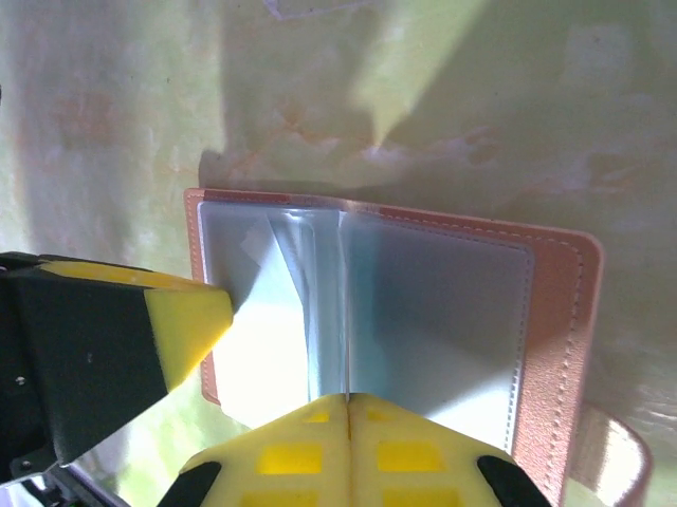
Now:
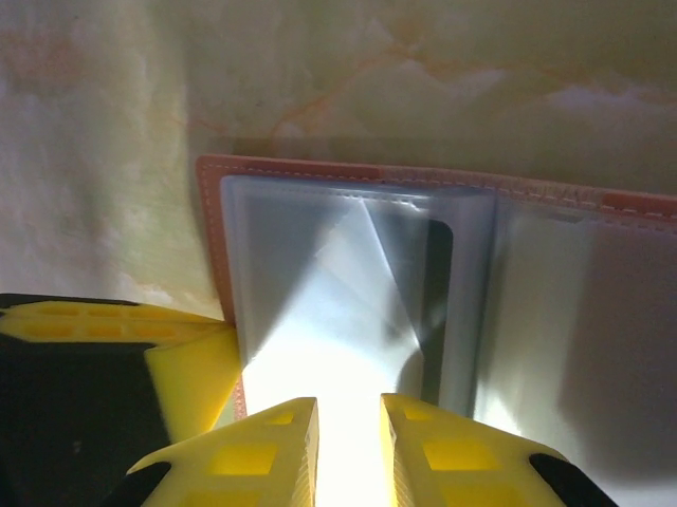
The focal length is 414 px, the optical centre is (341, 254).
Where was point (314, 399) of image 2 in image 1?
moved
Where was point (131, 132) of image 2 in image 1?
[143, 177]
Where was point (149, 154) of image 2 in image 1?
[154, 192]
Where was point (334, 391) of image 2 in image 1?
[267, 347]
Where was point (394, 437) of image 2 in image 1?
on the gripper
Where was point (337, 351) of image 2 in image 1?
[267, 317]
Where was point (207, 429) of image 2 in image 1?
[183, 374]
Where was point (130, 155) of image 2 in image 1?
[142, 193]
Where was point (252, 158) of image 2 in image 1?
[216, 193]
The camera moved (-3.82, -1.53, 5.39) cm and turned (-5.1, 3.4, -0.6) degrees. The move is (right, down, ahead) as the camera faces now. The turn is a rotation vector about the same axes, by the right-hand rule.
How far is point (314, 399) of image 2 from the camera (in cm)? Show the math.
In image 1: it moved, so can't triangulate
Estimated depth ~ 8.8 cm
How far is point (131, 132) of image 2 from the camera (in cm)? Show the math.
In image 1: (143, 177)
Lens distortion: small
Without the rotation = (143, 177) rotated by (5.1, -3.4, 0.6) degrees = (108, 133)
Shift in x = 108 - 131 = -23 px
Pixels from centre = 108 - 341 = -233 px
Depth = (focal length * move right - pixels from centre * move ahead) / shift = (414 * (-3.82) - (-233) * 5.39) / (-23) = (-1581.48 - (-1255.87)) / (-23) = -325.61 / (-23) = 14.2 cm
